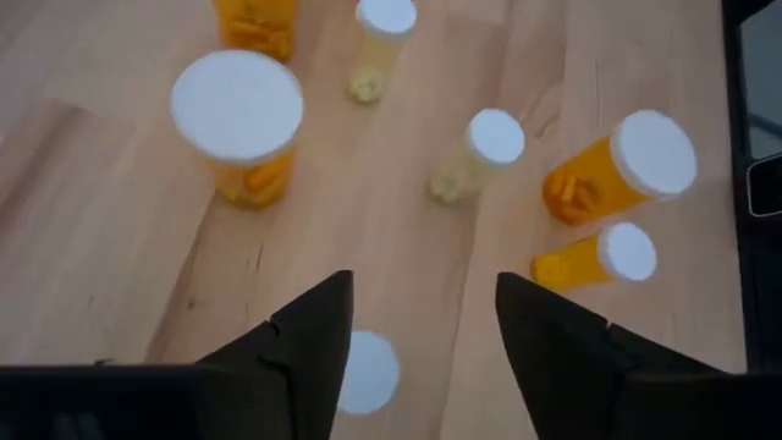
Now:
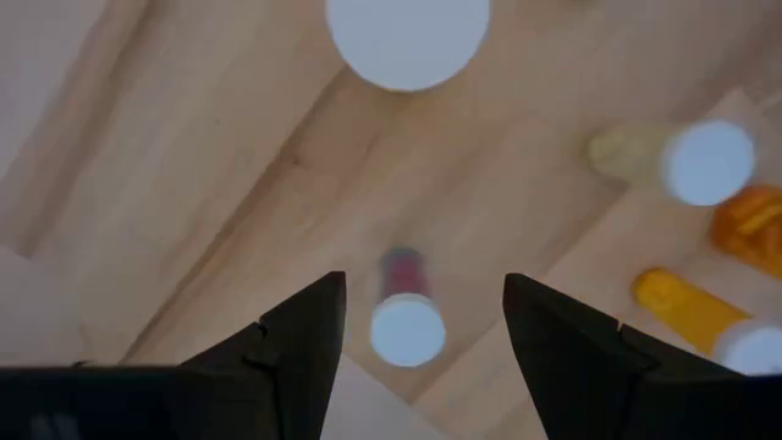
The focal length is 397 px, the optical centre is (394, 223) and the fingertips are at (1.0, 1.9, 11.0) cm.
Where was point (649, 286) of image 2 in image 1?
[540, 267]
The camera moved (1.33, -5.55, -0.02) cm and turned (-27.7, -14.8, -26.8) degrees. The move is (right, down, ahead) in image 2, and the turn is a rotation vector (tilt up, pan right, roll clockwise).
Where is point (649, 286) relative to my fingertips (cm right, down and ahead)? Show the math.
Same point in image 1: (540, 267)
Lens distortion: small
Corrected for the turn = (540, 267) rotated by (27.7, 14.8, 26.8) degrees = (679, 169)
Parallax in y = 169 − 286 = -117 px
Pixels from centre = 169 − 223 = -54 px
Depth = (focal length × move down − pixels from centre × move ahead) / parallax = (397 × (-5.55) − (-54) × (-0.02)) / (-117) = (-2203.35 − 1.08) / (-117) = -2204.43 / (-117) = 18.8 cm
Right of the camera = (x − centre x) × depth / focal length = (649 − 394) × 18.8 / 397 = 12.1 cm
Down from the camera = (y − centre y) × depth / focal length = (286 − 223) × 18.8 / 397 = 3.0 cm
Offset = (right, down, depth) − fingertips = (12.1, 3.0, 18.8) − (1.0, 1.9, 11.0) = (11.1, 1.1, 7.8) cm
Would closing now pinch that exact spot? no
